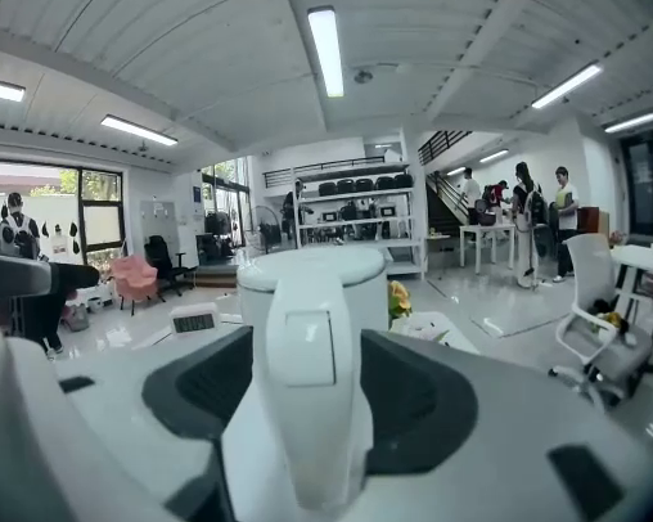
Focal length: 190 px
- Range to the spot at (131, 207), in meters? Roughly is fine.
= 2.6
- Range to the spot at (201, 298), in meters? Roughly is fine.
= 2.8
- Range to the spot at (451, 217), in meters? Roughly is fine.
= 4.7
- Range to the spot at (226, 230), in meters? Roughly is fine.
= 5.0
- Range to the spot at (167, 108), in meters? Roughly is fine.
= 1.6
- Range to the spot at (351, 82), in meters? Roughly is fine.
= 1.9
